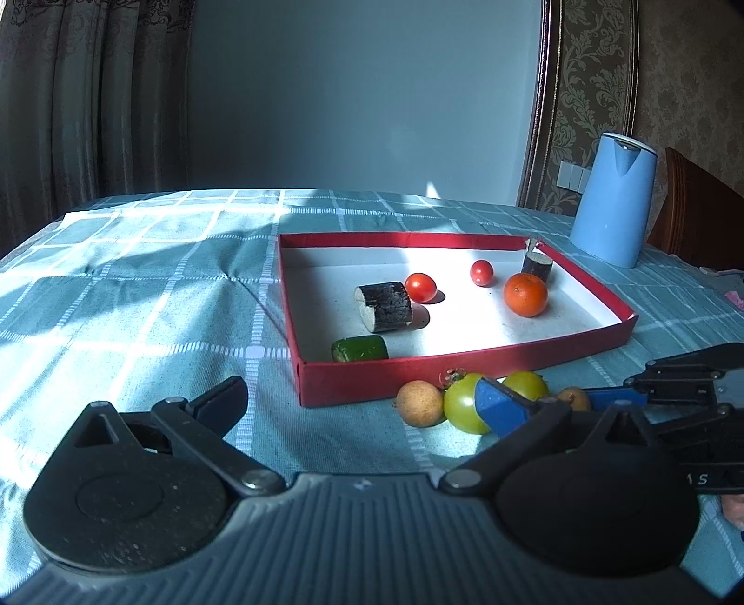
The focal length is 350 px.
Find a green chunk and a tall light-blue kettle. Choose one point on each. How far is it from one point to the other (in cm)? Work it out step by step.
Green chunk: at (370, 347), depth ≈ 19.3 cm
Tall light-blue kettle: at (610, 221), depth ≈ 48.1 cm
Difference across the image ≈ 45.6 cm
Depth difference = 48.1 - 19.3 = 28.8 cm
Distance = sqrt(difference across the image^2 + depth difference^2) = sqrt(45.6^2 + 28.8^2) = 53.9 cm
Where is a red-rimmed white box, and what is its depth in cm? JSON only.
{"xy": [471, 332], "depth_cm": 26.8}
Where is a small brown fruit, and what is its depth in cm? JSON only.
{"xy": [419, 402], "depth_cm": 17.4}
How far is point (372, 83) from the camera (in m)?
0.985
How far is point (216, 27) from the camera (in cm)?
89.3
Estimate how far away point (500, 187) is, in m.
1.096
